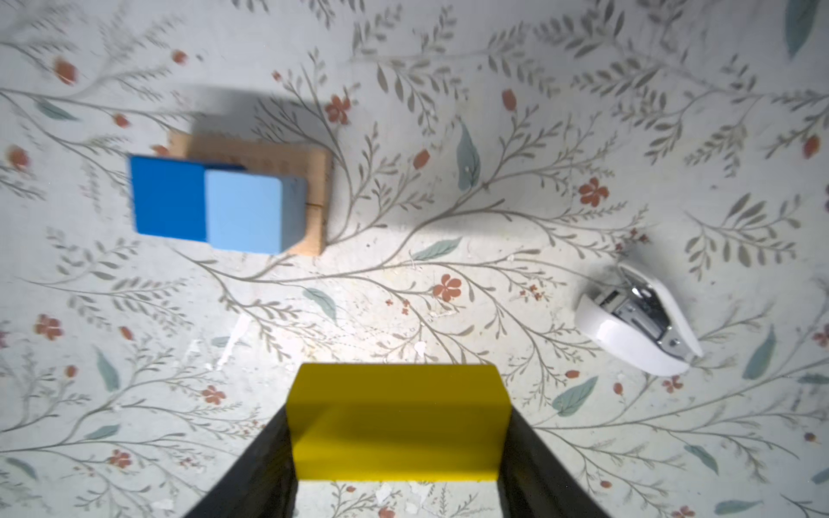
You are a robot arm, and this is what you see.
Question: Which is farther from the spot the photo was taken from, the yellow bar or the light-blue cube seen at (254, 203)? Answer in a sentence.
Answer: The light-blue cube is the more distant one.

